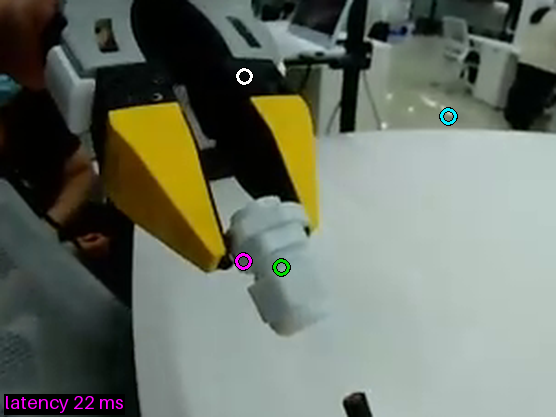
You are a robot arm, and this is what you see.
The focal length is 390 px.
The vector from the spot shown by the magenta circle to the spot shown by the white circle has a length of 7.0 centimetres.
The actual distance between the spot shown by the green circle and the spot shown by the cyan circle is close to 366.8 centimetres.
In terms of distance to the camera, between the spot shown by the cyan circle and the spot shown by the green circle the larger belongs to the spot shown by the cyan circle.
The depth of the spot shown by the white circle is 13.2 centimetres.
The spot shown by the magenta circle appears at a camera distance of 9.5 centimetres.
